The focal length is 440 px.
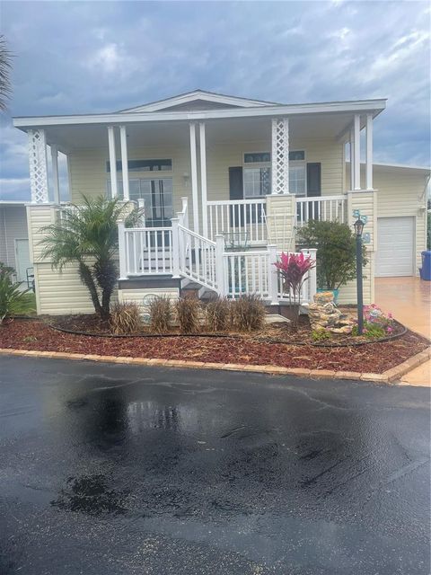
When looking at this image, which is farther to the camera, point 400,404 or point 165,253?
point 165,253

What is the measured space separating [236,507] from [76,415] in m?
2.27

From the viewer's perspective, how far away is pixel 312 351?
640 cm

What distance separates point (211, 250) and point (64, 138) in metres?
5.88

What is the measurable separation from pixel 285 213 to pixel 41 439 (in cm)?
762

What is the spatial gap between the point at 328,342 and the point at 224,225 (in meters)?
5.90

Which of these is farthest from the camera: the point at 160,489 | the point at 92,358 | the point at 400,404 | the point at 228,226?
the point at 228,226

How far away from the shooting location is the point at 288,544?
8.18ft

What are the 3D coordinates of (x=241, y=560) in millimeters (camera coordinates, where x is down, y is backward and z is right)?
(1465, -2375, 142)

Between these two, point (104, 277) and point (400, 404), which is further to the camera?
point (104, 277)

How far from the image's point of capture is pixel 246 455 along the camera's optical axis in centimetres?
356

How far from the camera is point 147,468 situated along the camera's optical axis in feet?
11.1

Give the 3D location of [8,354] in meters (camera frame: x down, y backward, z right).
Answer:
(1.10, -7.27, -3.41)

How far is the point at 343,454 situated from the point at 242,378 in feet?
7.03

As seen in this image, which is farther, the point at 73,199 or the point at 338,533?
the point at 73,199

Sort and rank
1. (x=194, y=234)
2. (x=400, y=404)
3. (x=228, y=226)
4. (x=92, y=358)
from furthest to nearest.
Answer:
(x=228, y=226), (x=194, y=234), (x=92, y=358), (x=400, y=404)

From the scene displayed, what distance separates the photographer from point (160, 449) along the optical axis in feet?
12.1

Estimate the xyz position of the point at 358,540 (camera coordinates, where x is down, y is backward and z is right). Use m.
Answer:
(1.44, -2.52, 0.82)

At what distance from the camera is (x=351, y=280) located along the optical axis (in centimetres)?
1005

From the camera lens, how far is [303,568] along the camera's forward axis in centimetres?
231

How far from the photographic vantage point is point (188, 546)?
2484mm

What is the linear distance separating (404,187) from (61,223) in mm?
13253

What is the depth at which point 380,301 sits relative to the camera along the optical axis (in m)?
11.5
